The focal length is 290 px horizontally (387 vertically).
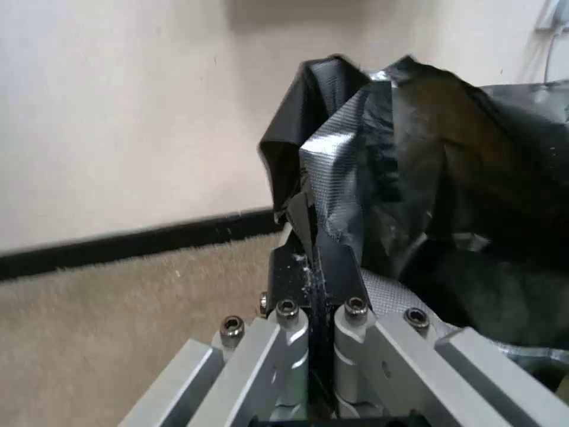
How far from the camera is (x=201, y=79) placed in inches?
18.18

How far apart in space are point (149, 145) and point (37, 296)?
1.039 feet

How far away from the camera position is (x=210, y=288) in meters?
0.56

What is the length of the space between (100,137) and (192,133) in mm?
148

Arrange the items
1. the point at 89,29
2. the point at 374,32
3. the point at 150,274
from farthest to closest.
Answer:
the point at 150,274, the point at 374,32, the point at 89,29

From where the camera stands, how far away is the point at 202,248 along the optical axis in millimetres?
619

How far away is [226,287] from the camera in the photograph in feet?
1.86

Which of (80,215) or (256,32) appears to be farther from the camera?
(80,215)

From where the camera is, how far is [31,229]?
0.53m

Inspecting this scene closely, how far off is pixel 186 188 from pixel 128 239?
0.15 m

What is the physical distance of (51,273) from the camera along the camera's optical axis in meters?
0.57

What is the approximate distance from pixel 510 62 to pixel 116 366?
826 mm

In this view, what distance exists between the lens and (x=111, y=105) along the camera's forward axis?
0.45 metres

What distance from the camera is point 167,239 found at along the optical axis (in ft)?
1.95

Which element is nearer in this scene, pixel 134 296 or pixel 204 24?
pixel 204 24

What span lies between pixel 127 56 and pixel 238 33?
16.6 centimetres

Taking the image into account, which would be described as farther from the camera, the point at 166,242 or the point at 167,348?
the point at 166,242

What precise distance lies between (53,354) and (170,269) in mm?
211

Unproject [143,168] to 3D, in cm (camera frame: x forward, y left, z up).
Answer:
(51.5, 25.2, 6.5)

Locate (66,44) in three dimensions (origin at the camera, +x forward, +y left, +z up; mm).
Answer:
(402, 305, 183)

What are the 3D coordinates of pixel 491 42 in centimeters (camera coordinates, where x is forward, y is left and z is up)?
(52.5, -38.1, 24.1)

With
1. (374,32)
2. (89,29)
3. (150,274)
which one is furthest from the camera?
(150,274)

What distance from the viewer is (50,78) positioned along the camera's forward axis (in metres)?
0.42
